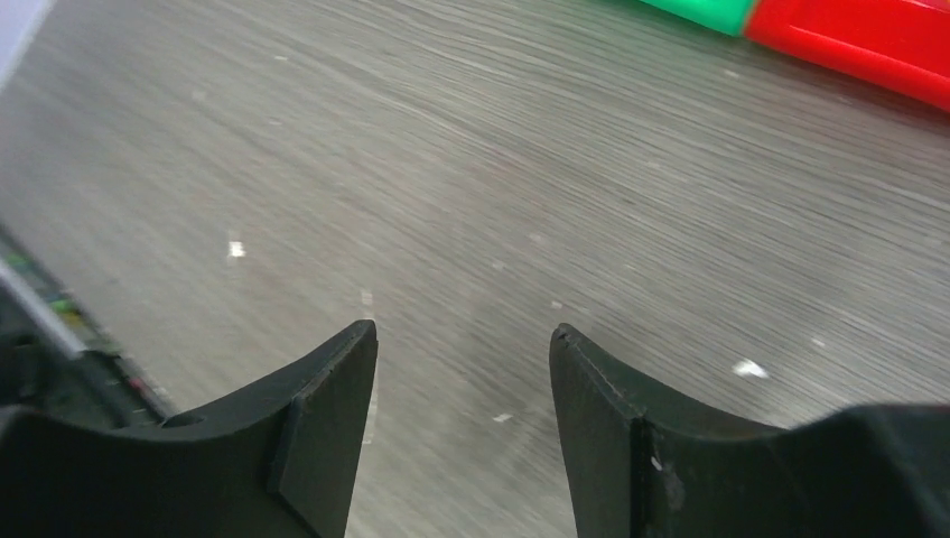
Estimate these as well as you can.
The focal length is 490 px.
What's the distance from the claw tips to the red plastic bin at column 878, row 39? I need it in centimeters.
17.6 cm.
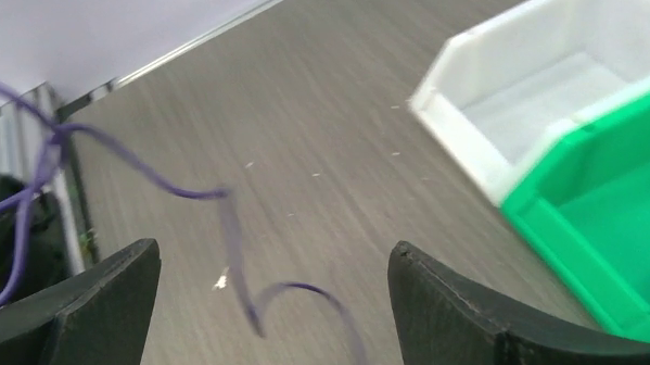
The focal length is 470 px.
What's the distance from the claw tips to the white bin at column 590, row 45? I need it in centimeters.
40.5 cm.
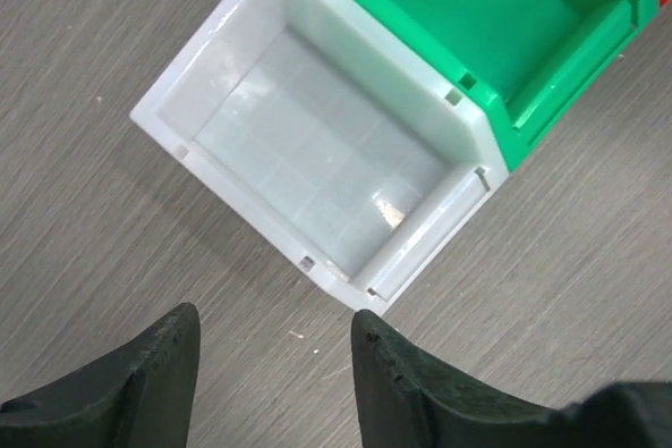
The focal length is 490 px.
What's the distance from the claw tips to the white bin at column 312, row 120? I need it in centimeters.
21.0 cm.
